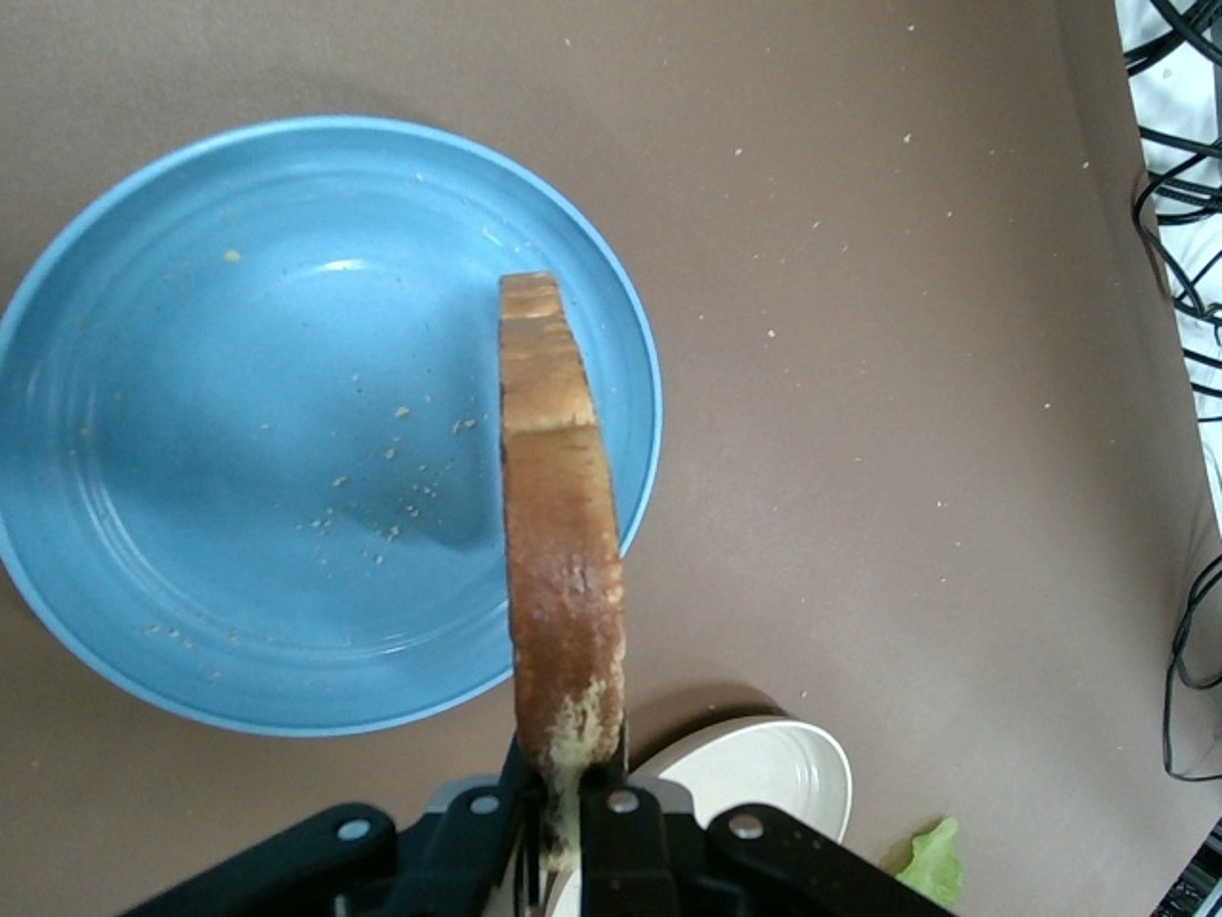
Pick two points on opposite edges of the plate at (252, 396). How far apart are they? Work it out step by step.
Real size ~ 19.7 cm
Opposite edges: (330, 117), (330, 734)
Size in pixels = 734 - 117 = 617 px
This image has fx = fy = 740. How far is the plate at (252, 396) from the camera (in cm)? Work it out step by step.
Distance = focal length * real size / size in pixels = 740 * 19.7 / 617 = 23.6 cm
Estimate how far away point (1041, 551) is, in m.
0.506
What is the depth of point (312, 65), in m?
0.208
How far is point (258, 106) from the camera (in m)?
0.205
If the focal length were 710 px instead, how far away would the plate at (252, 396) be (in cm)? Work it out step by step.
Distance = focal length * real size / size in pixels = 710 * 19.7 / 617 = 22.7 cm
